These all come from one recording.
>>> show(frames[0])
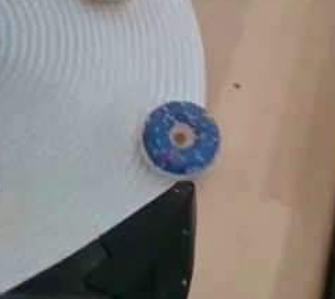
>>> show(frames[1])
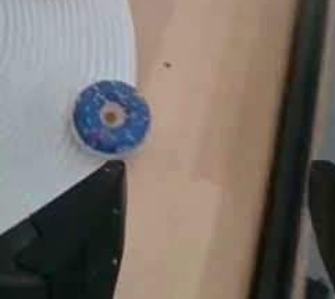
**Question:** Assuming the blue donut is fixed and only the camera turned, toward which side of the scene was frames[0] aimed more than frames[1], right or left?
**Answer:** Left.

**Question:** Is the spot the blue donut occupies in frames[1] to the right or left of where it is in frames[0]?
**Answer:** Left.

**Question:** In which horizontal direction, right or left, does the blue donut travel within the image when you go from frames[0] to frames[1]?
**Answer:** Left.

